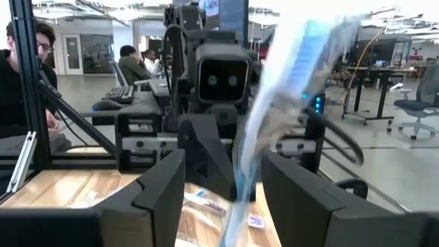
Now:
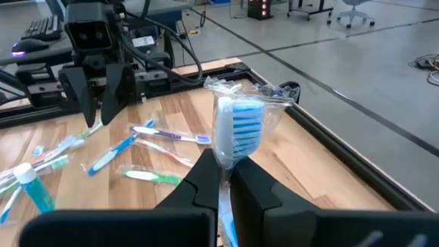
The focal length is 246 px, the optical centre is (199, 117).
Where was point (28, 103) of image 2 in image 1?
[95, 152]
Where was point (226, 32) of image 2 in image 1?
hidden
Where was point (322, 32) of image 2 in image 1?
[381, 139]
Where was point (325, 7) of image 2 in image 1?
[384, 115]
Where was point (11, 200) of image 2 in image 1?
hidden
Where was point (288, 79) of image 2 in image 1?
[342, 181]
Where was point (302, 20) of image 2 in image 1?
[358, 124]
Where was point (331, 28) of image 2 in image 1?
[392, 136]
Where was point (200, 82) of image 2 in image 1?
hidden
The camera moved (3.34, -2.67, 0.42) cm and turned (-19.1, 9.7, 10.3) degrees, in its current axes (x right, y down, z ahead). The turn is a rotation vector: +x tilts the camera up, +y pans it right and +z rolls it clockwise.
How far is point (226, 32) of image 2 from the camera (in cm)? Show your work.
Same point in image 1: hidden, so can't triangulate
Depth ≈ 427.5 cm
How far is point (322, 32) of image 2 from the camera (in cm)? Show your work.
Same point in image 1: (381, 139)
Lens distortion: small
Without the rotation = (381, 139) rotated by (19.1, -9.7, -10.3) degrees = (323, 30)
Disparity in y = 30 − 32 = -2 px, too small to triangulate
Depth ≈ 386.5 cm
